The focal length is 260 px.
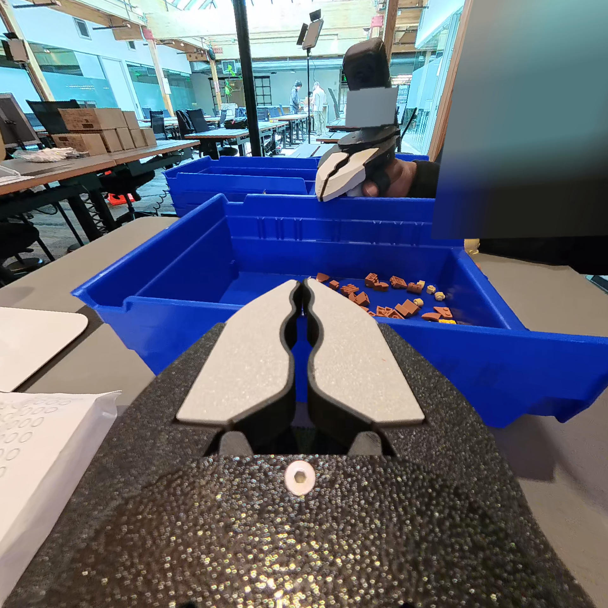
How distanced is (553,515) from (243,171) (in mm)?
749

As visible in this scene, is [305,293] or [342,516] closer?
[342,516]

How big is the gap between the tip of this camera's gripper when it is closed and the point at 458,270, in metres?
0.211

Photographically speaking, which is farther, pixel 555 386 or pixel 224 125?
pixel 224 125

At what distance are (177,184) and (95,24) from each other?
7.790 m

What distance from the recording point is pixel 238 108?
4.915 m

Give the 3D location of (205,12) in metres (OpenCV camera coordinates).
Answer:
(-1.873, -5.560, 4.860)

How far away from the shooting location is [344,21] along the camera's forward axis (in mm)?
4783

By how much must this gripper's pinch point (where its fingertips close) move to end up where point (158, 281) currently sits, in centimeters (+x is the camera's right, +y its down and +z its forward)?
(-11.6, -0.7, 6.2)

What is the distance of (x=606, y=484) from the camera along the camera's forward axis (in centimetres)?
15.4

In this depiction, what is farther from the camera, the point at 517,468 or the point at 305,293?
the point at 517,468

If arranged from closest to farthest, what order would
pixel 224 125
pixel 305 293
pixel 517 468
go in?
1. pixel 305 293
2. pixel 517 468
3. pixel 224 125

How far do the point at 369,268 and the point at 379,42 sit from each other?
0.759 feet

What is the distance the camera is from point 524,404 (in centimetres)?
15.4

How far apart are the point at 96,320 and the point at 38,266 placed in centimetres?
268.1

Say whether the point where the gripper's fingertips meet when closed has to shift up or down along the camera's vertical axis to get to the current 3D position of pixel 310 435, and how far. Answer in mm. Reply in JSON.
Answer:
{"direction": "down", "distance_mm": 103}

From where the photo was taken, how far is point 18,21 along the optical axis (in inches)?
168.97

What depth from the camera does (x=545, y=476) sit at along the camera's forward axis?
15.9cm

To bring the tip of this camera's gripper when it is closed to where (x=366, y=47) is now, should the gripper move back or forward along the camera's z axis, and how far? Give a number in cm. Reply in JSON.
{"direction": "forward", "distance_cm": 12.1}

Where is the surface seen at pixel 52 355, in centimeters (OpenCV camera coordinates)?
(-23.4, 4.7, 23.7)

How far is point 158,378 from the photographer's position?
0.240ft

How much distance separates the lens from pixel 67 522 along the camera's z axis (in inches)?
1.81

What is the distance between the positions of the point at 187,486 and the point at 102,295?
15.8cm

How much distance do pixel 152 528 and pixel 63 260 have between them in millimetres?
509

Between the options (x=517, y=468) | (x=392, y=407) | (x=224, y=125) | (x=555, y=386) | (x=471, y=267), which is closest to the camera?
(x=392, y=407)

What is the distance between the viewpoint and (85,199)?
2.727 metres

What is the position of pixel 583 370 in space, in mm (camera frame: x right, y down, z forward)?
(136, 32, 124)
